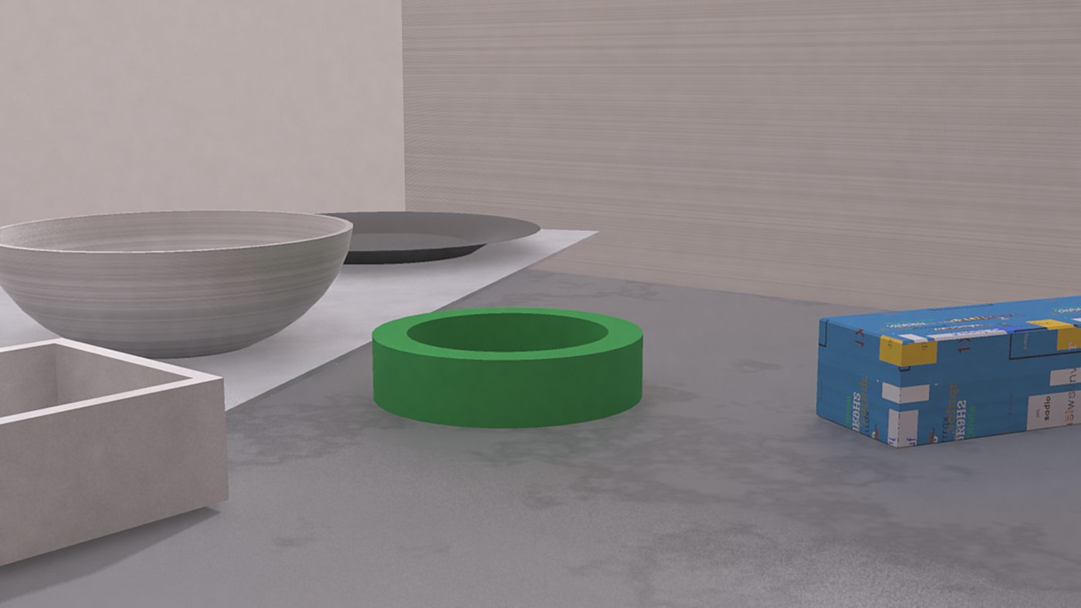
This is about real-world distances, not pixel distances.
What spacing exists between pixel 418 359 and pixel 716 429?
105 millimetres

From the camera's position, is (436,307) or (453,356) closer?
(453,356)

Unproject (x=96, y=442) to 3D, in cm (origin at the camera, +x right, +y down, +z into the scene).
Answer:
(-11.3, 3.5, 34.1)

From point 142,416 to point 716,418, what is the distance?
20.5cm

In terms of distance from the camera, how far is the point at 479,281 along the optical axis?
0.76 meters

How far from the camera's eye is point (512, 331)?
1.780 ft

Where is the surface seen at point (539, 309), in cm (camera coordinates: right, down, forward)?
(0.0, 0.2, 54.8)

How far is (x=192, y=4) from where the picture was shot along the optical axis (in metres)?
4.01

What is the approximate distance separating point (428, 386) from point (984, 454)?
0.605 feet

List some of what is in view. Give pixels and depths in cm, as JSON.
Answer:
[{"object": "bowl", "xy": [172, 284], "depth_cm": 51.2}]

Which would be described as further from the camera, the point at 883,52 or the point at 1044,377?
the point at 883,52

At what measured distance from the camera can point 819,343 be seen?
0.47m

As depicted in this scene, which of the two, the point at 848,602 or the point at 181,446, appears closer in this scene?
the point at 848,602

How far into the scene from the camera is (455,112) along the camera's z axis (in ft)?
3.96

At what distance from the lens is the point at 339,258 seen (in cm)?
57.1

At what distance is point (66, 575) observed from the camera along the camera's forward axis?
326 mm

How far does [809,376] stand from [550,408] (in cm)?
12.9

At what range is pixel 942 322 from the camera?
1.505ft
